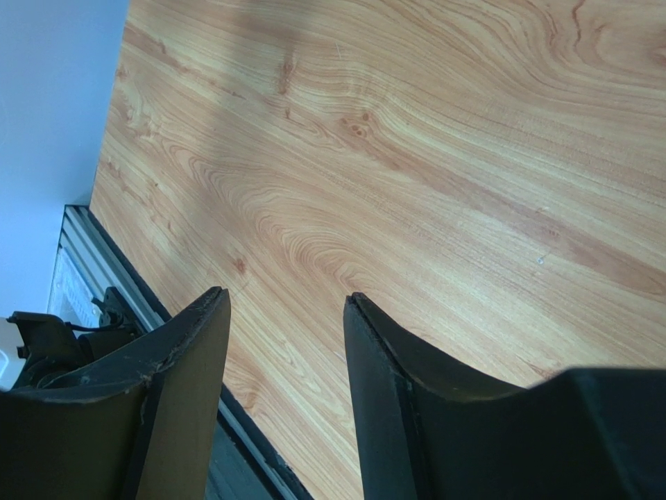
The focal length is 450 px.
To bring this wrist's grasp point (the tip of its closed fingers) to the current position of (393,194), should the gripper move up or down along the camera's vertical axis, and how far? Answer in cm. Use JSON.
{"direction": "up", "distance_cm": 5.3}

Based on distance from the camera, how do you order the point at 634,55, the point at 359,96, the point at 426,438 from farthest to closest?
the point at 359,96 → the point at 634,55 → the point at 426,438

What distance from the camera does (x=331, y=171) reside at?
334mm

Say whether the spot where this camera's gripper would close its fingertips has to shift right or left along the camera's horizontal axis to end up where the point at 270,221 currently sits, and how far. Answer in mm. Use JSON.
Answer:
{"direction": "left", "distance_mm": 37}

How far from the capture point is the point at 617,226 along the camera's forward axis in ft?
0.738

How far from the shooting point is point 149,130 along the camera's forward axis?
508mm

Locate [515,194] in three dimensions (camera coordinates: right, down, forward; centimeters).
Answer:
(9.8, -3.0, 25.3)

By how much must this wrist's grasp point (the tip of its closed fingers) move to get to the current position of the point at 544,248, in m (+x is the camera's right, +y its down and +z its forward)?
(0.126, -0.018, 0.097)

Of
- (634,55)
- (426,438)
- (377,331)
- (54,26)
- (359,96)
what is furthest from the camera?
(54,26)

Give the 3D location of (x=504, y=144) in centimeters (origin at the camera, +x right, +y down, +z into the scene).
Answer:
(9.3, -5.8, 25.6)

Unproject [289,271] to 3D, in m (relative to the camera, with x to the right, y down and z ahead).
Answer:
(-0.036, 0.017, 0.366)

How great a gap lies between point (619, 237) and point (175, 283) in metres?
0.403

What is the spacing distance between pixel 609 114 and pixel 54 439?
25.5cm

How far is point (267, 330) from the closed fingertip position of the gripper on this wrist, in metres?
0.247

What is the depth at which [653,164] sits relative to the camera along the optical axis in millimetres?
216

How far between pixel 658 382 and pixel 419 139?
0.266 metres

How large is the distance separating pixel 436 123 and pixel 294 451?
27.6 centimetres

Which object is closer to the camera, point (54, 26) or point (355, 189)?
point (355, 189)

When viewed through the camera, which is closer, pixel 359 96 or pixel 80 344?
pixel 359 96

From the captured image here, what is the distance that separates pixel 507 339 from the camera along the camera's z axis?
259 millimetres

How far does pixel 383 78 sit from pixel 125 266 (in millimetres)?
420

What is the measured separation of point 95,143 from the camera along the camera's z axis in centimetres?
63.9

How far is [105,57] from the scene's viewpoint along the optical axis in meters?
0.571

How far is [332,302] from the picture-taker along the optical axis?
339mm

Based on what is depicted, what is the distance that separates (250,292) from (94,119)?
1.367ft

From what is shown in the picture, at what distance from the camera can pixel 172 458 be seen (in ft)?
0.270

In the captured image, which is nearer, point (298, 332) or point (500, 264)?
point (500, 264)
